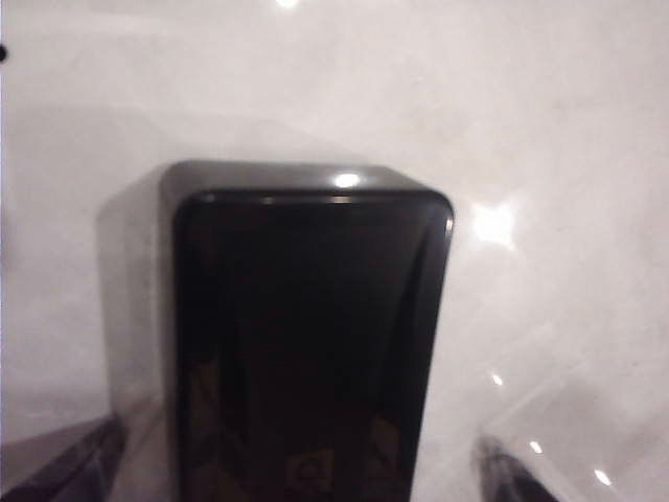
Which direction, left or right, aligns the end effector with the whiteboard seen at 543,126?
Right, judging by the image.
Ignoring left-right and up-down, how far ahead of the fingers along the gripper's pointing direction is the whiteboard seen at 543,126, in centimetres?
Around 5.6 centimetres forward.
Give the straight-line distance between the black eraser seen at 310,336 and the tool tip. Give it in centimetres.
2.3 centimetres.
